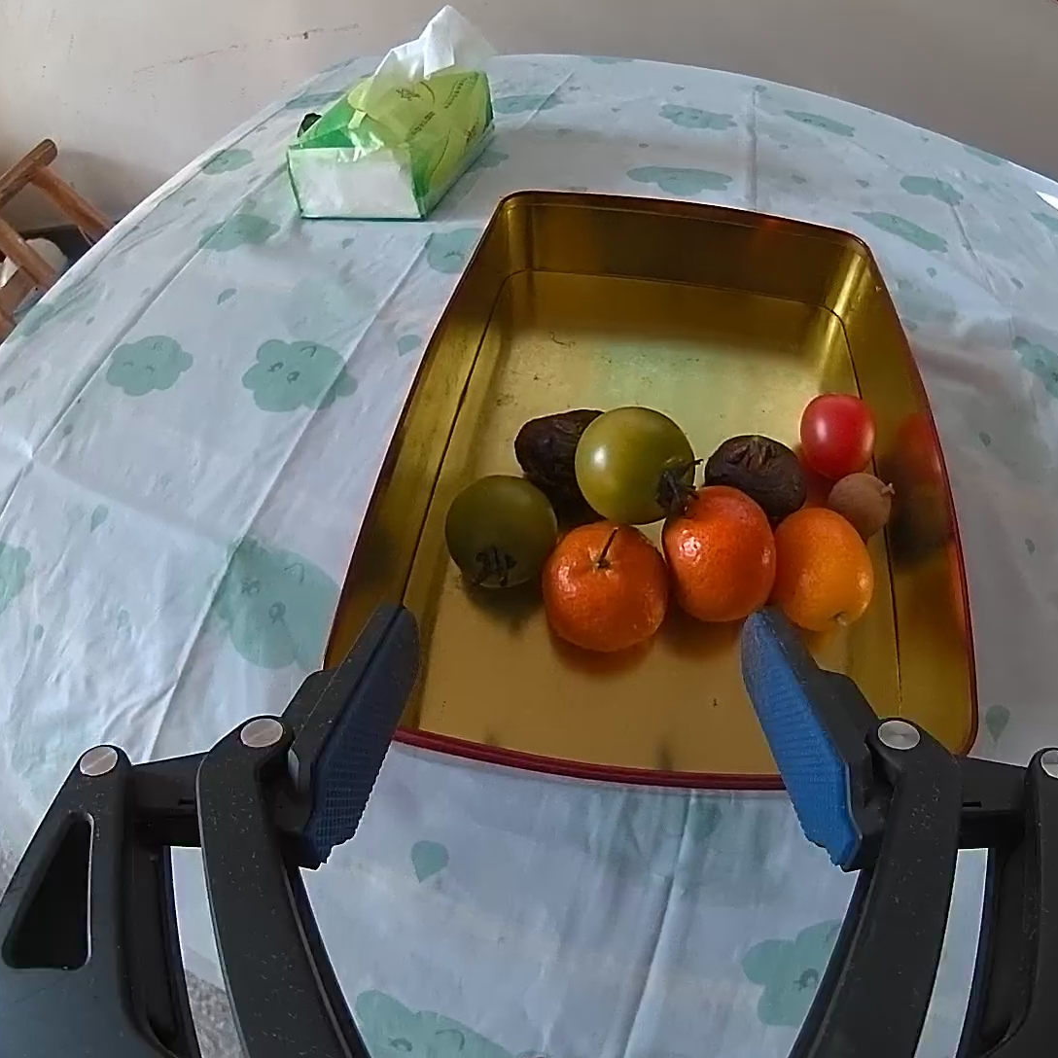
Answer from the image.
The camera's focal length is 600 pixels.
Should I tell a person facing the camera to turn to their left from the small brown fruit @ (858, 497) to find the green tomato @ (636, 462)?

no

Suppose a light puff of air blows the red tomato @ (836, 423) slightly toward the camera's left. Do the red tomato @ (836, 423) and the green tomato @ (636, 462) end up further apart or closer together?

closer together

